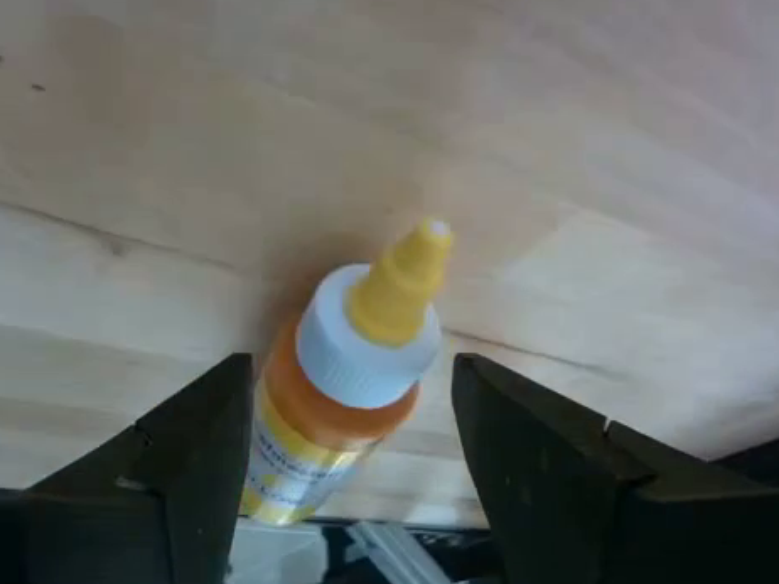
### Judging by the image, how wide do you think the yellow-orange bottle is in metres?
0.035 m

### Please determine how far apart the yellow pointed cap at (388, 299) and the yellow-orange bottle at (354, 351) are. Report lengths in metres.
0.012 m

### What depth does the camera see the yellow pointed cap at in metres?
0.102 m

